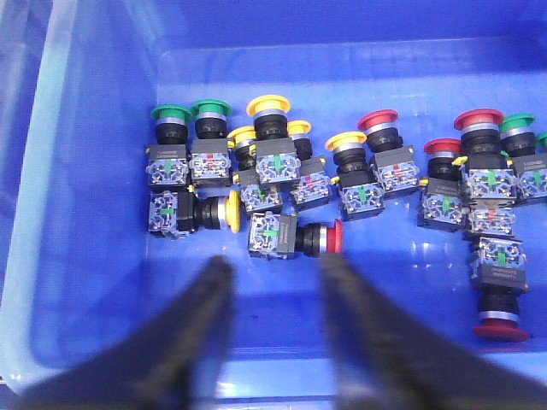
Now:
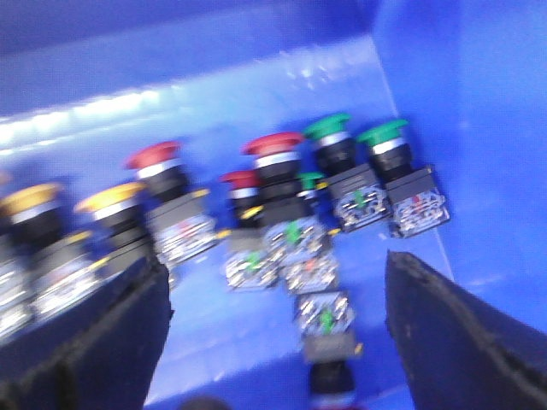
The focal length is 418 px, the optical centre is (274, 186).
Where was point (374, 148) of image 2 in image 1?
out of view
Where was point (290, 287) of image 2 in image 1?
[474, 229]
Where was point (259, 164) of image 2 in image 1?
[468, 129]
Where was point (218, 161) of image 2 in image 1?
[419, 137]
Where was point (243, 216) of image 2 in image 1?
[442, 171]
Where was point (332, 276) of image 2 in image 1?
[509, 228]
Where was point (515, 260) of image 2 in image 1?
out of view
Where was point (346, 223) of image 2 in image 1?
[526, 193]
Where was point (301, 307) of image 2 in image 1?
[481, 245]
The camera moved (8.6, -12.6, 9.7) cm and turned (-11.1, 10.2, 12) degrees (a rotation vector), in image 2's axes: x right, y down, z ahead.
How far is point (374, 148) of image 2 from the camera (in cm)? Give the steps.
Match in image 1: out of view, so can't triangulate
Depth by eye ≈ 28.7 cm
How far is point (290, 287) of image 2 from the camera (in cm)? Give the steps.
Match in image 1: (474, 229)
Lens distortion: small
Corrected for the turn = (474, 229) rotated by (11.1, -10.2, -12) degrees = (386, 115)
Parallax in y = 115 - 287 = -172 px
Pixels from centre = 115 - 186 = -71 px
Depth = (focal length · move down - pixels from centre · move ahead) / parallax = (418 · (-12.6) - (-71) · 9.7) / (-172) = (-5266.8 - (-688.7)) / (-172) = -4578.1 / (-172) = 26.6 cm
